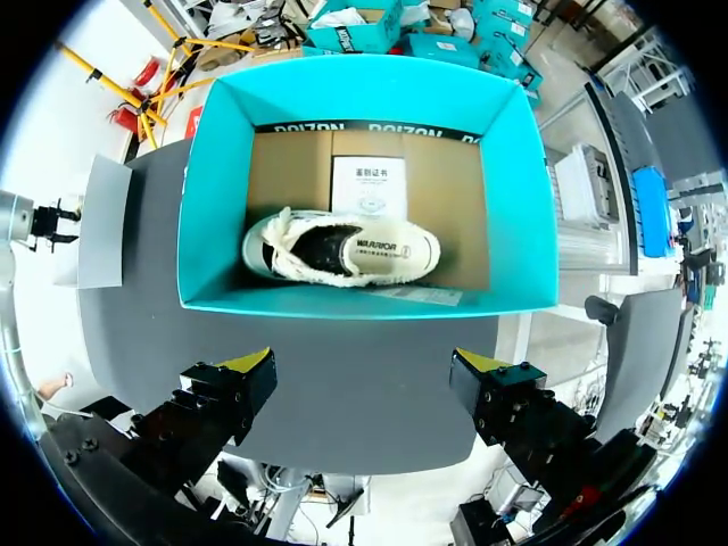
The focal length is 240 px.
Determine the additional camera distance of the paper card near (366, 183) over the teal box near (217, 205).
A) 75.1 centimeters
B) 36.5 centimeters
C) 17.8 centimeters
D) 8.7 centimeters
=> D
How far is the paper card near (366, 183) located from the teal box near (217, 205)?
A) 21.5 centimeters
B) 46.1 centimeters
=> A
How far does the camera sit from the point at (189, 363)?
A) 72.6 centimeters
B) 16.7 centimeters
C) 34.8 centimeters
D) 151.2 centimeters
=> C
